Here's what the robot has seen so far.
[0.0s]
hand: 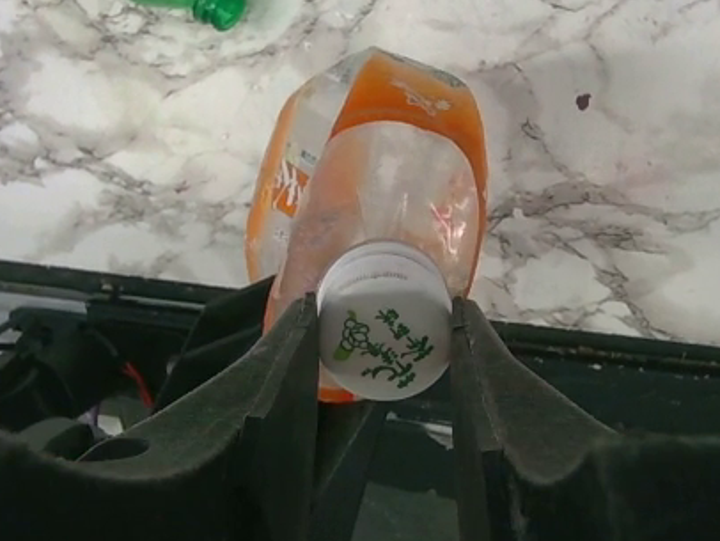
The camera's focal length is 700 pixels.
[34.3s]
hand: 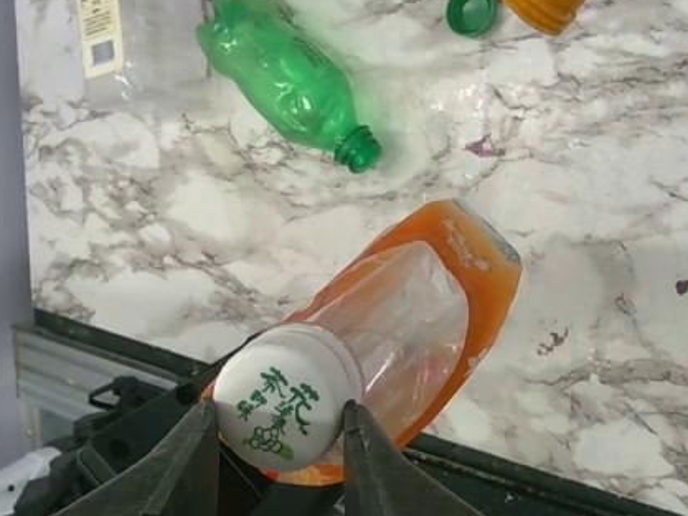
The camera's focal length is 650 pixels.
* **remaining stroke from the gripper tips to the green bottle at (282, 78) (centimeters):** 33
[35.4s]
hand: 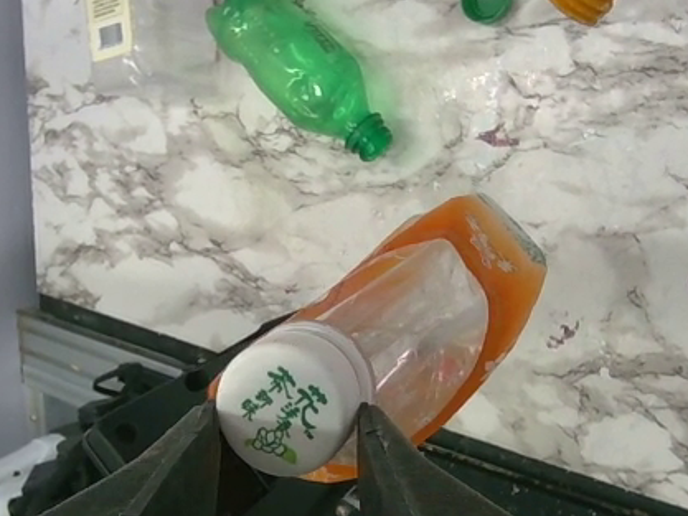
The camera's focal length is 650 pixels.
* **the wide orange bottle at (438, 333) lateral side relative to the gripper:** right
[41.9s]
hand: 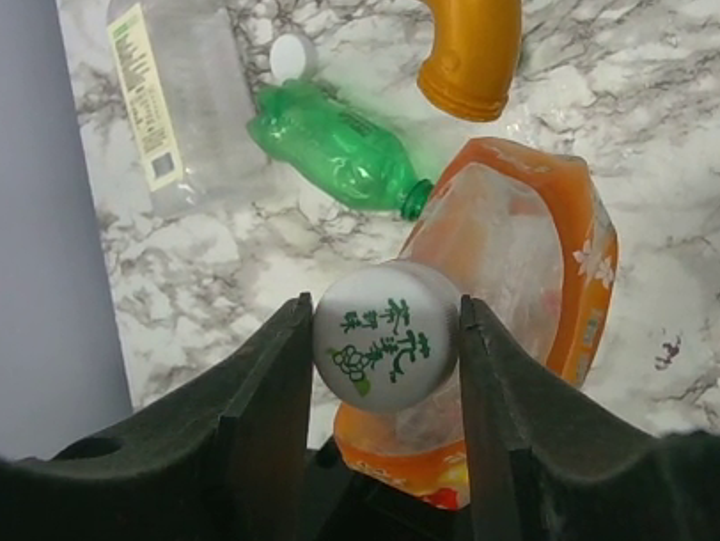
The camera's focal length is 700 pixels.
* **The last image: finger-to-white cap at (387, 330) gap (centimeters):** 1
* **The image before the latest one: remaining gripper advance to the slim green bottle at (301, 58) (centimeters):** 34
